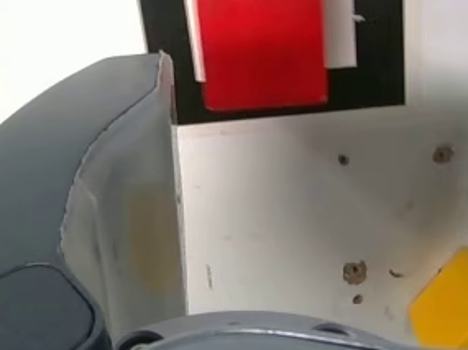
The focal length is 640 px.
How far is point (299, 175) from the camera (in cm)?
26.7
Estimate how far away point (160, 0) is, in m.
0.25
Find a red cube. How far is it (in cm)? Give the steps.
Location: (260, 13)
Edge pixels: (200, 42), (323, 31)
Apparent span = √((323 − 200)² + (42 − 31)²) = 123 px
Real span ≈ 3.9 cm
Depth = focal length × real span ÷ apparent span = 640 × 3.9 ÷ 123 = 20.3 cm
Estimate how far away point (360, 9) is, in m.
0.24
